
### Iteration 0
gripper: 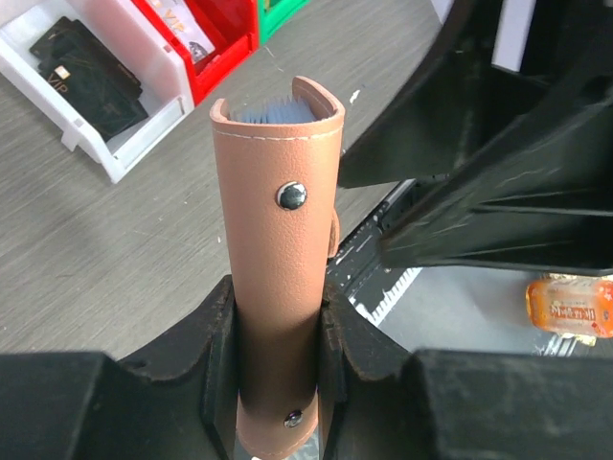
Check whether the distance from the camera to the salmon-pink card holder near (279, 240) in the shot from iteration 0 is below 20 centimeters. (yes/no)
yes

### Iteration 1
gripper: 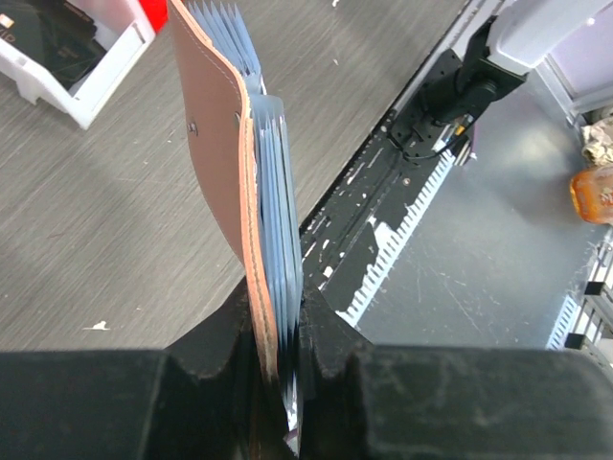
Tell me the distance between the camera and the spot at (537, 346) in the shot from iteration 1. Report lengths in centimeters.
I'd say 69.4 centimeters.

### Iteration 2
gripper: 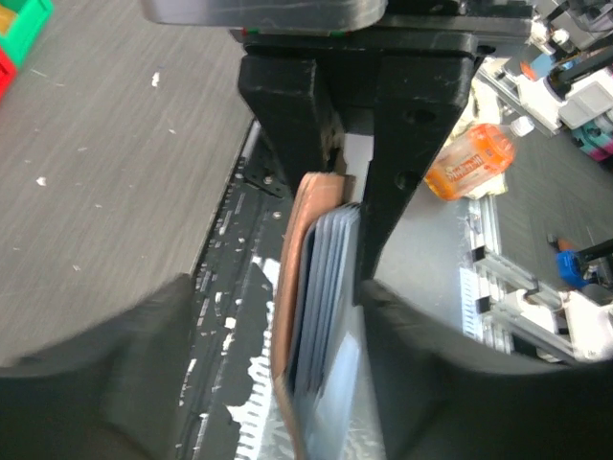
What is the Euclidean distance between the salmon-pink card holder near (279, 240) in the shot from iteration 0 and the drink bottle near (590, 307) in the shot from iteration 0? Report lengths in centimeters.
They're about 84.4 centimeters apart.
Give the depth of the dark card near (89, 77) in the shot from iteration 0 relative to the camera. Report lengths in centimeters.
The depth is 40.2 centimeters.

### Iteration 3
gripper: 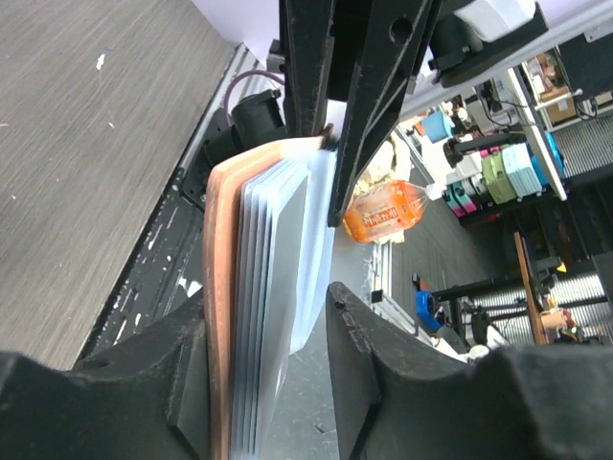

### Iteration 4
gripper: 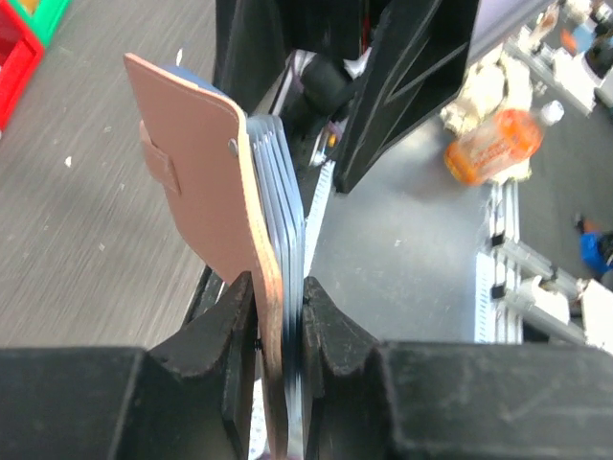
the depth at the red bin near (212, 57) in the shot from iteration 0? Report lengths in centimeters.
Its depth is about 48.4 centimeters.

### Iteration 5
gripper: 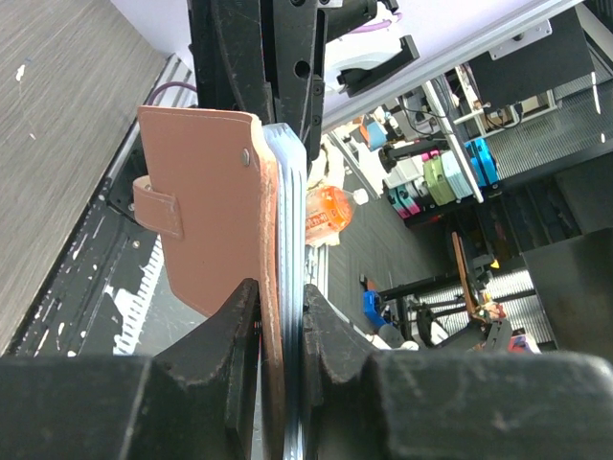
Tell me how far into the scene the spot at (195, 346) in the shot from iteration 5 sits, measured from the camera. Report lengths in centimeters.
The depth is 8.1 centimeters.
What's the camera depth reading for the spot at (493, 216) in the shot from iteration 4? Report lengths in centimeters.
About 87.8 centimeters.
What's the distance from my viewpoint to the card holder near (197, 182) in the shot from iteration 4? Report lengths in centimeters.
Roughly 16.7 centimeters.
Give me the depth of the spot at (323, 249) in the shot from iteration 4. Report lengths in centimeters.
I'd say 60.2 centimeters.
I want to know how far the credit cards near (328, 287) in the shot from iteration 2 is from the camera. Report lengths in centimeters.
Roughly 11.5 centimeters.
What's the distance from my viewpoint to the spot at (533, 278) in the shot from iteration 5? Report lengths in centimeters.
I'd say 394.3 centimeters.
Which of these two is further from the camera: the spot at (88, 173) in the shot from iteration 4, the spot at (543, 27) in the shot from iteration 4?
The spot at (543, 27) in the shot from iteration 4, it's more distant.
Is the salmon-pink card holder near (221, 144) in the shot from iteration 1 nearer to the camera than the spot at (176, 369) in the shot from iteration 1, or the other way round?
The nearer one is the spot at (176, 369) in the shot from iteration 1.
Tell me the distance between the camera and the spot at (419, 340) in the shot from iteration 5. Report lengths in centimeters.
The camera is 384.2 centimeters from the spot at (419, 340) in the shot from iteration 5.
